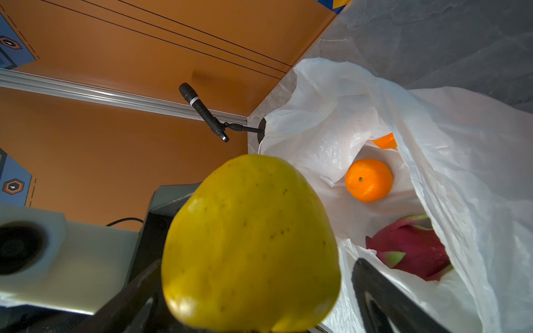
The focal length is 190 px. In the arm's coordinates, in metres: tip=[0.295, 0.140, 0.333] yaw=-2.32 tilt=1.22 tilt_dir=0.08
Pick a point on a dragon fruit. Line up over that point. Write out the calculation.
Dragon fruit: pixel (408, 245)
Spot straight below the gripper: (484, 228)
Error right in the image ≈ -0.054 m
Error up in the image ≈ -0.021 m
Image right, in the arm's axes = (cos(yaw), sin(yaw)) = (cos(-2.32), sin(-2.32)) = (-0.681, -0.732)
Image up, in the arm's axes = (-sin(yaw), cos(yaw)) = (0.732, -0.681)
Move = error right * image right + error up * image up = -0.054 * (-0.681, -0.732) + (-0.021) * (0.732, -0.681) = (0.021, 0.054) m
Goal = tip + move = (0.295, 0.140) + (0.021, 0.054) = (0.316, 0.194) m
Distance to move = sqrt(0.021^2 + 0.054^2) = 0.058 m
Already lined up (within 0.02 m)? 0.058 >= 0.02, so no
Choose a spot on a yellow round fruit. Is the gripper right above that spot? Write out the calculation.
Yellow round fruit: pixel (241, 279)
Spot straight below the gripper: (484, 228)
Error right in the image ≈ 0.029 m, ignoring height (the point only appears left of the landing spot because of the viewpoint)
Error up in the image ≈ 0.007 m, ignoring height (the point only appears below the landing spot because of the viewpoint)
Image right, in the arm's axes = (cos(yaw), sin(yaw)) = (cos(-2.32), sin(-2.32)) = (-0.681, -0.732)
Image up, in the arm's axes = (-sin(yaw), cos(yaw)) = (0.732, -0.681)
Move = error right * image right + error up * image up = 0.029 * (-0.681, -0.732) + 0.007 * (0.732, -0.681) = (-0.015, -0.026) m
Goal = tip + move = (0.295, 0.140) + (-0.015, -0.026) = (0.280, 0.114) m
Distance to move = sqrt((-0.015)^2 + (-0.026)^2) = 0.030 m
Lined up (within 0.02 m)? 0.030 >= 0.02, so no
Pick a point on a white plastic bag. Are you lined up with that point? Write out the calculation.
White plastic bag: pixel (459, 163)
Spot straight below the gripper: (484, 228)
Error right in the image ≈ 0.037 m, ignoring height (the point only appears left of the landing spot because of the viewpoint)
Error up in the image ≈ 0.057 m
Image right, in the arm's axes = (cos(yaw), sin(yaw)) = (cos(-2.32), sin(-2.32)) = (-0.681, -0.732)
Image up, in the arm's axes = (-sin(yaw), cos(yaw)) = (0.732, -0.681)
Move = error right * image right + error up * image up = 0.037 * (-0.681, -0.732) + 0.057 * (0.732, -0.681) = (0.017, -0.066) m
Goal = tip + move = (0.295, 0.140) + (0.017, -0.066) = (0.312, 0.074) m
Distance to move = sqrt(0.017^2 + (-0.066)^2) = 0.068 m
Lined up (within 0.02 m)? 0.068 >= 0.02, so no
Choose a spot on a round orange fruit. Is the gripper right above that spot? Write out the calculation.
Round orange fruit: pixel (369, 176)
Spot straight below the gripper: (484, 228)
Error right in the image ≈ -0.109 m
Error up in the image ≈ 0.073 m
Image right, in the arm's axes = (cos(yaw), sin(yaw)) = (cos(-2.32), sin(-2.32)) = (-0.681, -0.732)
Image up, in the arm's axes = (-sin(yaw), cos(yaw)) = (0.732, -0.681)
Move = error right * image right + error up * image up = -0.109 * (-0.681, -0.732) + 0.073 * (0.732, -0.681) = (0.128, 0.030) m
Goal = tip + move = (0.295, 0.140) + (0.128, 0.030) = (0.423, 0.170) m
Distance to move = sqrt(0.128^2 + 0.030^2) = 0.131 m
Lined up (within 0.02 m)? 0.131 >= 0.02, so no
